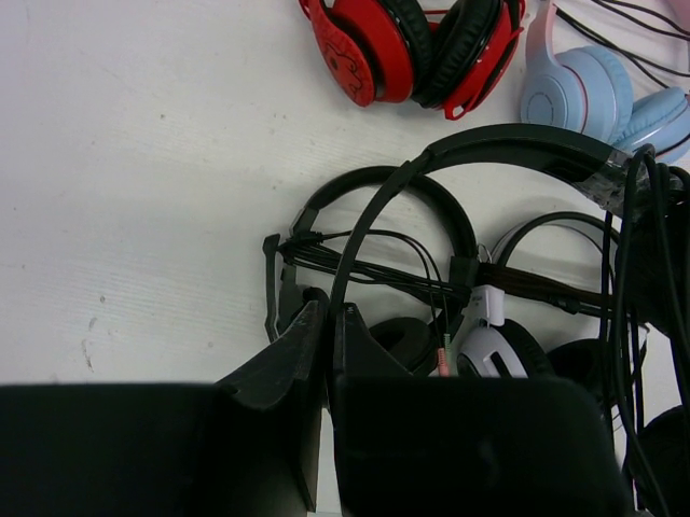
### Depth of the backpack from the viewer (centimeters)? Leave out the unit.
not found

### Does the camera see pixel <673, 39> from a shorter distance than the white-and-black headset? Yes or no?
no

